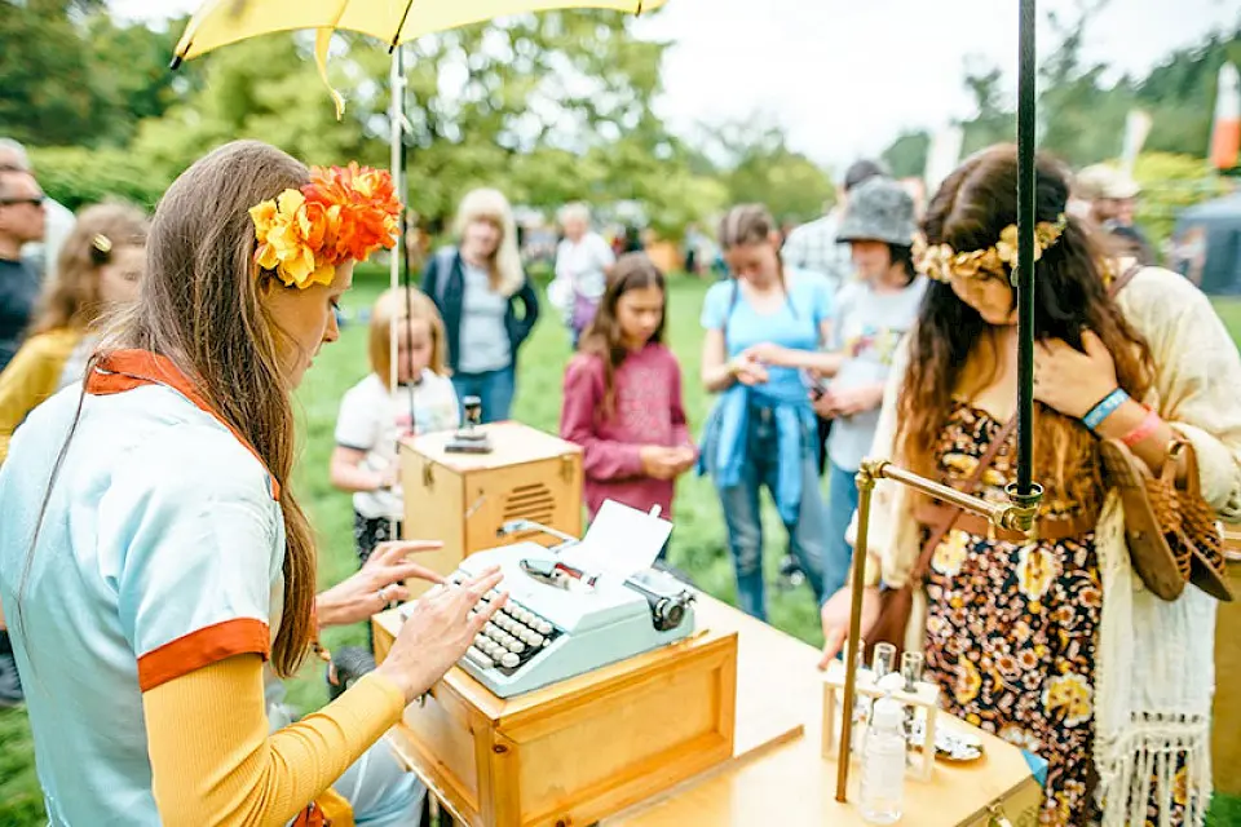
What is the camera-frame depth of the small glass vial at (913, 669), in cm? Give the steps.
Edge pixels: (913, 652), (910, 692)
True size parallel to the image plane ≈ 6.8 cm
Size in pixels = √((913 − 910)² + (692 − 652)²) = 40 px
Focal length ≈ 810 px
Depth = focal length × true size ÷ size in pixels = 810 × 6.8 ÷ 40 = 137.7 cm
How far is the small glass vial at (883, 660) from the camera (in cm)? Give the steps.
Edge pixels: (879, 642), (875, 683)
True size parallel to the image plane ≈ 7.1 cm
Size in pixels = √((879 − 875)² + (683 − 642)²) = 41 px
Depth = focal length × true size ÷ size in pixels = 810 × 7.1 ÷ 41 = 140.3 cm
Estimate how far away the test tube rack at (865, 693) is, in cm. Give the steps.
Edge pixels: (821, 706), (934, 733)
True size parallel to the image plane ≈ 20.2 cm
Size in pixels = √((934 − 821)² + (733 − 706)²) = 116 px
Depth = focal length × true size ÷ size in pixels = 810 × 20.2 ÷ 116 = 141.1 cm
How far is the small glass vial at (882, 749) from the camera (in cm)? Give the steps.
Edge pixels: (889, 674), (880, 825)
True size parallel to the image plane ≈ 24.5 cm
Size in pixels = √((889 − 880)² + (825 − 674)²) = 151 px
Depth = focal length × true size ÷ size in pixels = 810 × 24.5 ÷ 151 = 131.4 cm
